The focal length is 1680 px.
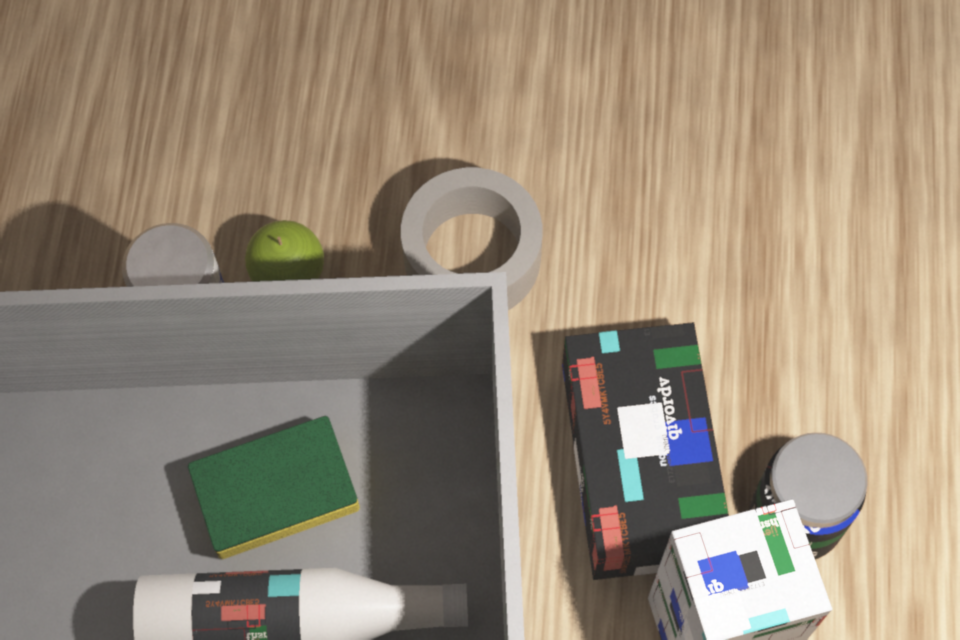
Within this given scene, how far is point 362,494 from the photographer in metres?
1.258

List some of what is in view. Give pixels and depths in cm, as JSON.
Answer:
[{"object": "box", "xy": [640, 443], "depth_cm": 120.9}, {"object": "jar", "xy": [816, 486], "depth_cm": 115.6}]

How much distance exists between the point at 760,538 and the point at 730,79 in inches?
18.84

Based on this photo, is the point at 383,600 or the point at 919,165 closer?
the point at 383,600

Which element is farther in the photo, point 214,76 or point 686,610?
point 214,76

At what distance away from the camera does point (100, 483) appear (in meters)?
1.263

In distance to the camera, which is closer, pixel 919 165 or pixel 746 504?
pixel 746 504

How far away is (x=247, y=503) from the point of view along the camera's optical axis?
122.8cm

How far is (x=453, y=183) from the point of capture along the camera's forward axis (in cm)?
130.8

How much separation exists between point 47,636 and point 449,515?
0.999 feet

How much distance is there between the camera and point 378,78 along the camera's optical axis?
1400 millimetres

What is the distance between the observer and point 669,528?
1.185 m

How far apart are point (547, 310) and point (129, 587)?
0.380 meters

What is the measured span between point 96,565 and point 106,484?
62mm

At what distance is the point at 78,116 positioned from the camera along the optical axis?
138.8 cm

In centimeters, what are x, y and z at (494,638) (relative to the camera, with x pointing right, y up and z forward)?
(1.0, -23.0, 121.6)

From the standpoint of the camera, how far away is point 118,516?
49.34 inches

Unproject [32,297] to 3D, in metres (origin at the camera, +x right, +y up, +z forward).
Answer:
(-0.303, 0.015, 1.140)
